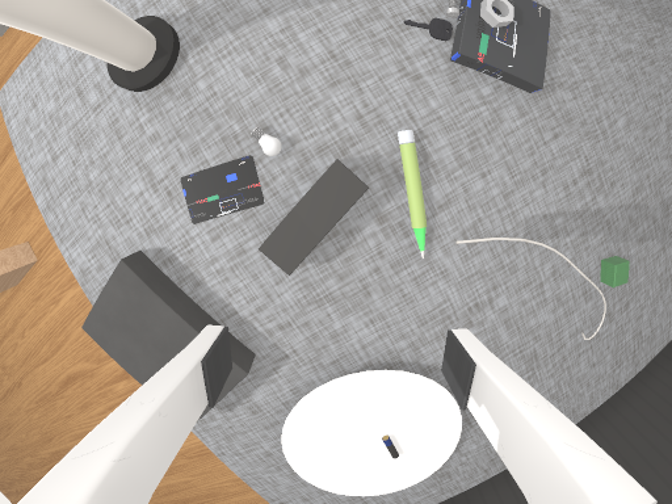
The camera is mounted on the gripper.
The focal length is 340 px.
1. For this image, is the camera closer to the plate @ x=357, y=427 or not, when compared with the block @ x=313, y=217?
No.
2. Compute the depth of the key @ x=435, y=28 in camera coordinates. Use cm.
30.9 cm.
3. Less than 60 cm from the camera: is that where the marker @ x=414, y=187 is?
Yes.
